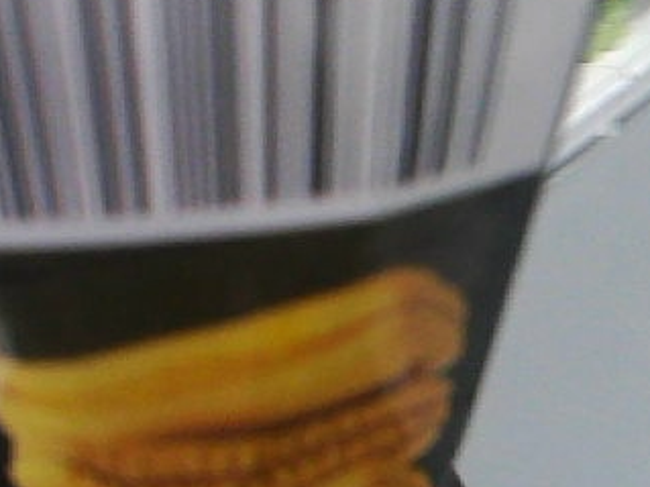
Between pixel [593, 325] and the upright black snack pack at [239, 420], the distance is 185.2 centimetres.
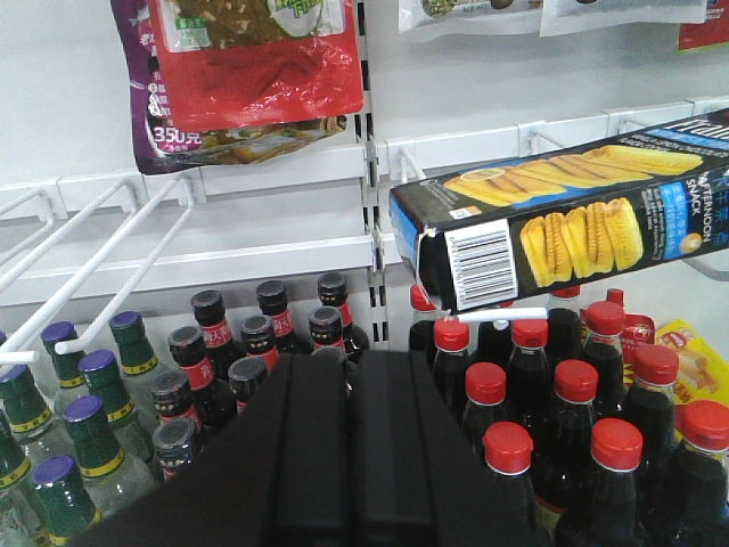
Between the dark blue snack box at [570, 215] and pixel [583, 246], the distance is 1.3 centimetres.
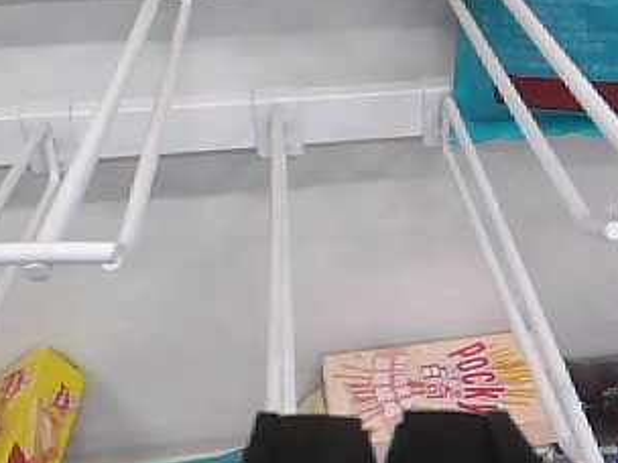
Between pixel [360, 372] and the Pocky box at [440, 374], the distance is 5.2 centimetres.
